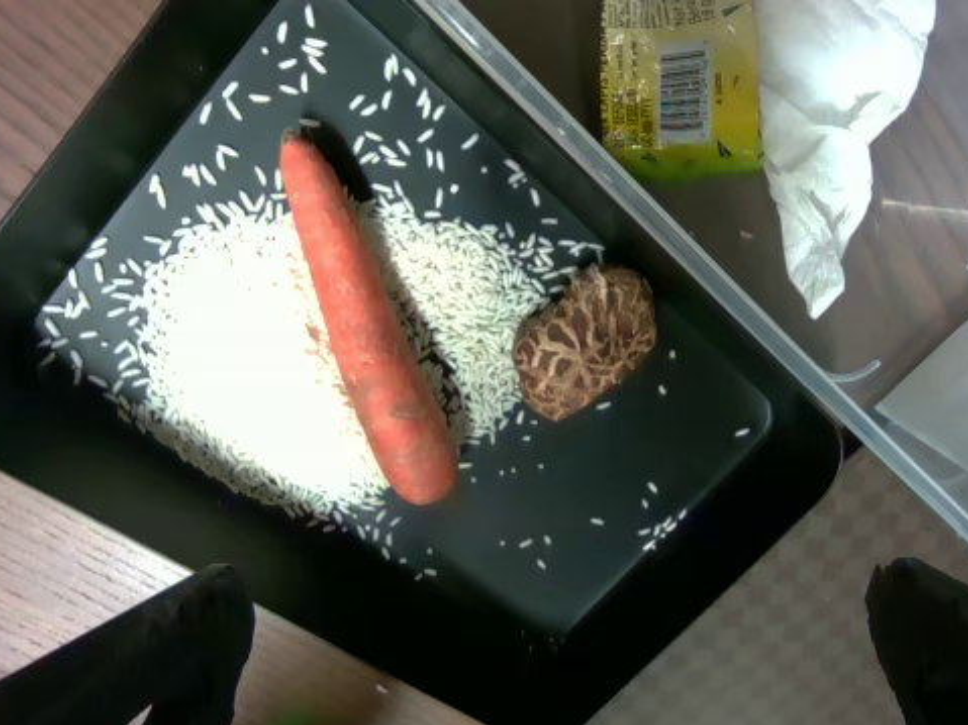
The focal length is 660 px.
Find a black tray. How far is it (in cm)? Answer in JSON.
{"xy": [520, 639], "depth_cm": 30.9}
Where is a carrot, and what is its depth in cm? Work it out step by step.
Pixel: (399, 412)
Opposite edges: (280, 145), (437, 500)
Apparent span = √((437 − 280)² + (500 − 145)²) = 388 px
Physical span ≈ 13.2 cm
Depth = focal length × physical span / apparent span = 660 × 13.2 / 388 = 22.5 cm
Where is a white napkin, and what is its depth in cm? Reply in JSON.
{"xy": [843, 47], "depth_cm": 21.8}
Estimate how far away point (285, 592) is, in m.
0.244
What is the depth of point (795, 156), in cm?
23.4
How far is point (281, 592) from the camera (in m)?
0.242
